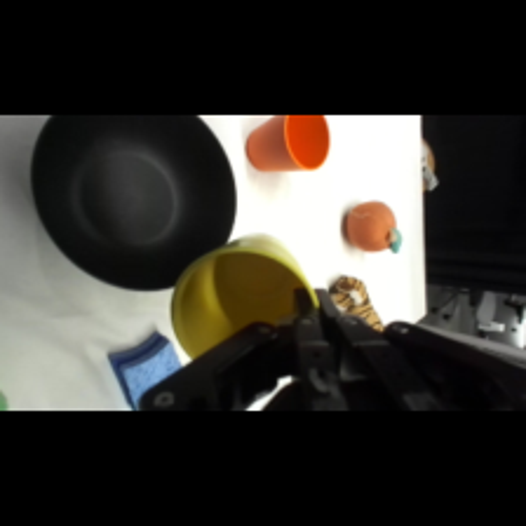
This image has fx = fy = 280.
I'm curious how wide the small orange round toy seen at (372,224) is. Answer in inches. ~3.4 inches
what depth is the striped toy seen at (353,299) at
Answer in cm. ~48.8 centimetres
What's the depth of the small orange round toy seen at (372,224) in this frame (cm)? ~48.0 centimetres
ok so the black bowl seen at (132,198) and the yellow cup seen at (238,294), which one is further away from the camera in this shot The black bowl
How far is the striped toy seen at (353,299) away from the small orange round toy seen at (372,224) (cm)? ~13.2 centimetres
